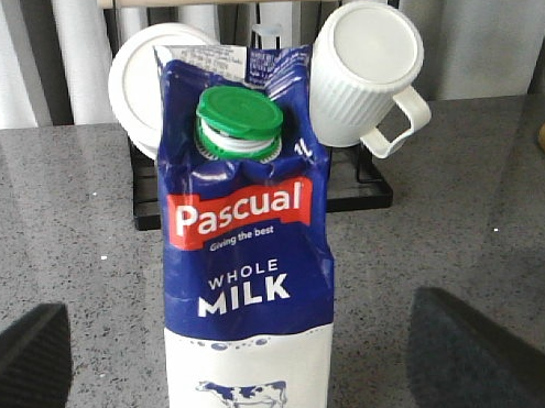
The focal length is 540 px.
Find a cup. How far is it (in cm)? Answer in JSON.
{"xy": [369, 52], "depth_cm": 37.9}
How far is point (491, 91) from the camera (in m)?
0.676
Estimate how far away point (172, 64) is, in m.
0.199
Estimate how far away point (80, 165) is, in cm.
53.1
